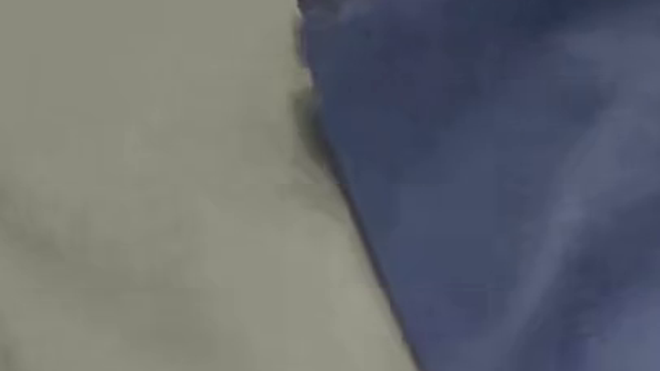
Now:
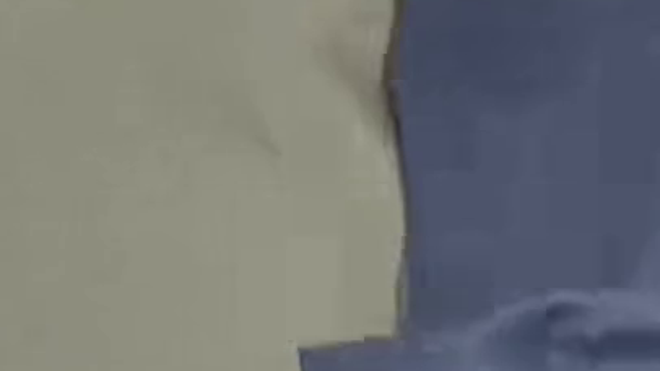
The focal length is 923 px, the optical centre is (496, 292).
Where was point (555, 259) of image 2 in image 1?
out of view
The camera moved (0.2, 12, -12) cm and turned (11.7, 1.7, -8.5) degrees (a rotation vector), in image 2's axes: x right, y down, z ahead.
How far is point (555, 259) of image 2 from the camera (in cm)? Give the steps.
Same point in image 1: out of view, so can't triangulate
Depth by eye ≈ 21.6 cm
